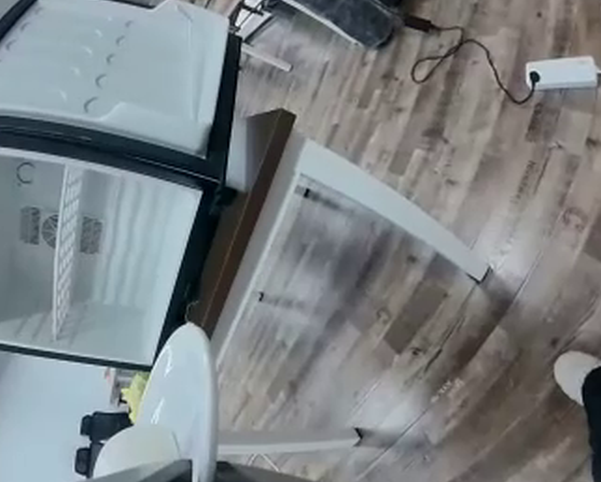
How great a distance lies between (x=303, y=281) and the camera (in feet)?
5.027

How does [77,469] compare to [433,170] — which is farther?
[77,469]

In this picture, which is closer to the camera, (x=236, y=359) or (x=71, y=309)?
(x=71, y=309)

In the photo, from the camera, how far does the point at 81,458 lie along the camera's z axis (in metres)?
1.903

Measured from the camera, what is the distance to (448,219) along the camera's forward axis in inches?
39.68

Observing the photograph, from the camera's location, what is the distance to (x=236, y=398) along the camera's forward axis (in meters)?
1.690

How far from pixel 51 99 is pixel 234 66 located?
1.018 ft

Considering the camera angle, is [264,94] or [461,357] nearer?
[461,357]

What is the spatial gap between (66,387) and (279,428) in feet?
13.374

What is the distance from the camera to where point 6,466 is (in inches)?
59.93

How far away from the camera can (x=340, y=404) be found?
41.57 inches

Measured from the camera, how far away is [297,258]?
1.640 metres

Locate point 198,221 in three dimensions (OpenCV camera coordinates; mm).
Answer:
(-165, -38, 461)

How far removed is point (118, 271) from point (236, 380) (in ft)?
4.818

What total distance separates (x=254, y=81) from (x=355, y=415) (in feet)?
11.184

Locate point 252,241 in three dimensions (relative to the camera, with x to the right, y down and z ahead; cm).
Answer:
(-7.2, 0.0, 44.0)

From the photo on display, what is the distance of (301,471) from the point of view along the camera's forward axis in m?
1.029
